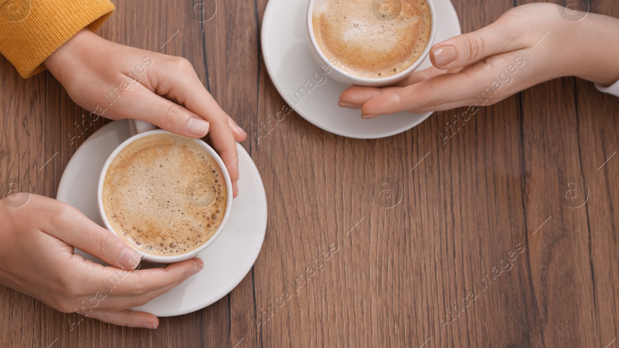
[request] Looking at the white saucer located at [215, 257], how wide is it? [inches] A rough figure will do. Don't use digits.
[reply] Five inches
